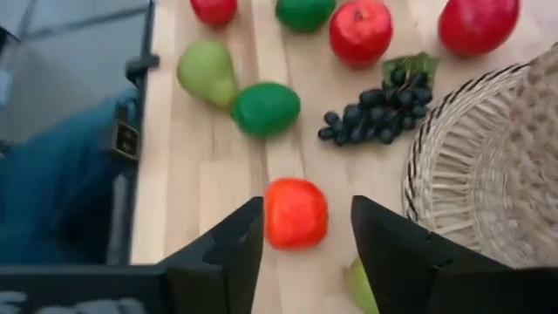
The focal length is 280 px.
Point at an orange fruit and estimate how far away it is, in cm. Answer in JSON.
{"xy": [296, 214], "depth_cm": 26.6}
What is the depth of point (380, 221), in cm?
8.2
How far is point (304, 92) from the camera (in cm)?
39.0
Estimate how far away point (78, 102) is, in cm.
152.3
